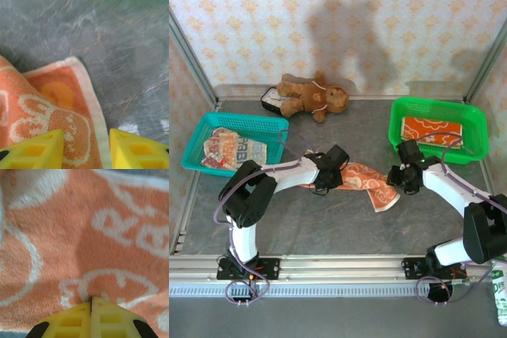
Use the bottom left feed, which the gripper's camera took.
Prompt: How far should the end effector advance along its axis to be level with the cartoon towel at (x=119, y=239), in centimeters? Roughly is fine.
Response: 2 cm.

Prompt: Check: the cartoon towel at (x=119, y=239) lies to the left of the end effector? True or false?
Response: False.

